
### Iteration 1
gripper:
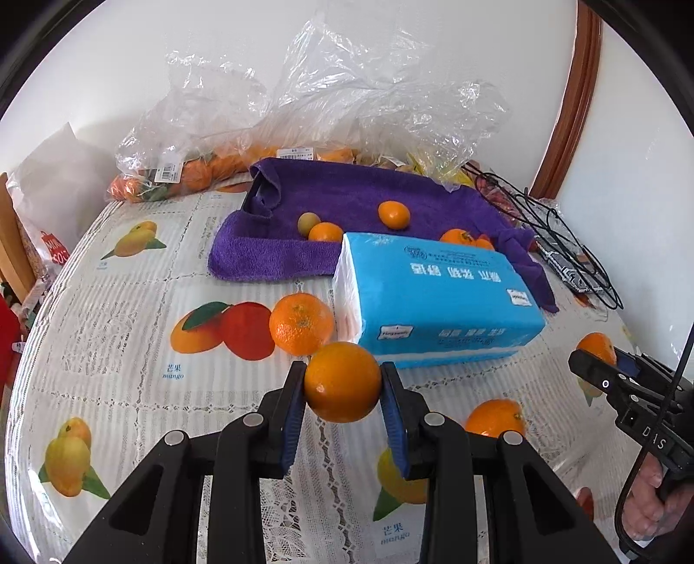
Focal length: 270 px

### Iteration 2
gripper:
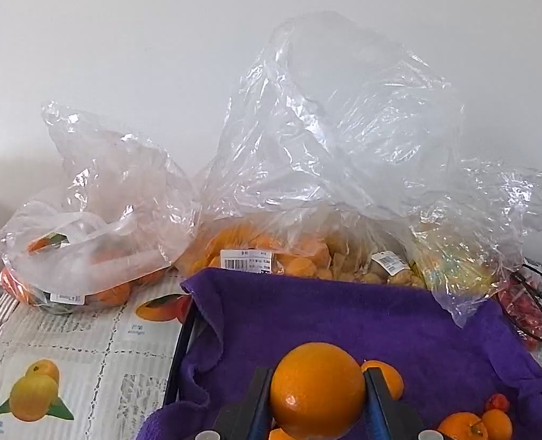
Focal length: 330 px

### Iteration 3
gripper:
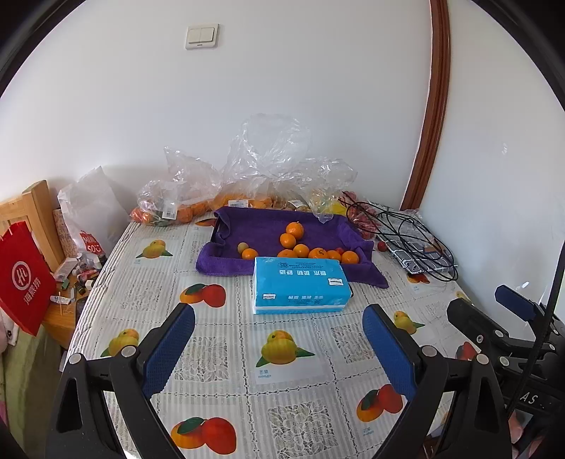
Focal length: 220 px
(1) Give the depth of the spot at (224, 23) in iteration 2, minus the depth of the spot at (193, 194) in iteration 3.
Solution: -119 millimetres.
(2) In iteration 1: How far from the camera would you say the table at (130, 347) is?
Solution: About 154 millimetres.
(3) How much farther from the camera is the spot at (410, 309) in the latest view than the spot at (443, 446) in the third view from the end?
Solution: 317 millimetres.
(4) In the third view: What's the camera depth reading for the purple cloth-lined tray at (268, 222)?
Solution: About 564 millimetres.
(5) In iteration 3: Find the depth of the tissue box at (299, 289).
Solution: About 324 millimetres.
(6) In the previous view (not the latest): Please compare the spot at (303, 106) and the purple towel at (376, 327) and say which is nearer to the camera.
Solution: The spot at (303, 106).
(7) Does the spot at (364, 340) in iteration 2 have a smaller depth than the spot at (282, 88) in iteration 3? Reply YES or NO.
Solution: YES.
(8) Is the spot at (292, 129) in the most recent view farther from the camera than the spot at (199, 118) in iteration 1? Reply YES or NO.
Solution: YES.
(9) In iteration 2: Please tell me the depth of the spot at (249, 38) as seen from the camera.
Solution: About 340 millimetres.
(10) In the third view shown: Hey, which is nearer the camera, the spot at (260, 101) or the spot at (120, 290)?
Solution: The spot at (120, 290).
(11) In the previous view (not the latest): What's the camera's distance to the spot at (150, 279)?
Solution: About 337 millimetres.
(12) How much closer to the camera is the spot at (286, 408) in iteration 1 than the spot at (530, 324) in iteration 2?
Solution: 215 millimetres.
